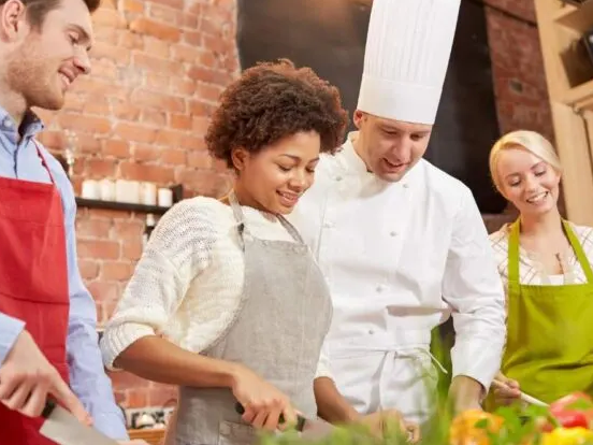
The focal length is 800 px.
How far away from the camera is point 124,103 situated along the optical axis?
343cm

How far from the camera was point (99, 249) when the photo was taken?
10.6 ft

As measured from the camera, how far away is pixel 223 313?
126 centimetres

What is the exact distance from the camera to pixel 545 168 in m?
2.33

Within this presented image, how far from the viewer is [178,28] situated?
144 inches

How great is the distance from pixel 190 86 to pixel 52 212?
97.9 inches

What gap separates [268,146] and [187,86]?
91.6 inches

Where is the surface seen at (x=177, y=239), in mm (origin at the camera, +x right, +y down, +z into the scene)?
(-187, 26, 1264)

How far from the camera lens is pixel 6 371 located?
91 cm

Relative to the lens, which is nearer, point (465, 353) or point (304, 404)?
point (304, 404)

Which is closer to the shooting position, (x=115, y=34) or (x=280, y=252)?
(x=280, y=252)

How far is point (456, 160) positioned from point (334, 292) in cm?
262

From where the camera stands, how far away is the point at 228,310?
1.26 m

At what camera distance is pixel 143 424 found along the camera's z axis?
3019 millimetres

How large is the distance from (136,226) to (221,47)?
0.97m

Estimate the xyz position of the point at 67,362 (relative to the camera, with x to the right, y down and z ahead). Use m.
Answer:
(-0.35, 0.21, 1.22)

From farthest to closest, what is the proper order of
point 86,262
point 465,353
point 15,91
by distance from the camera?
point 86,262 → point 465,353 → point 15,91

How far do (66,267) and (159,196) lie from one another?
2144 mm

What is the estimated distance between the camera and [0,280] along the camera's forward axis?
3.59 feet

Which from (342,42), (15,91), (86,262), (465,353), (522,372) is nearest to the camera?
(15,91)

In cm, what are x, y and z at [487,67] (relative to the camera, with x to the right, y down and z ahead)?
(106, -86, 441)

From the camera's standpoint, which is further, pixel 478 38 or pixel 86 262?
pixel 478 38

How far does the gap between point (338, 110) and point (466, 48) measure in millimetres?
3080
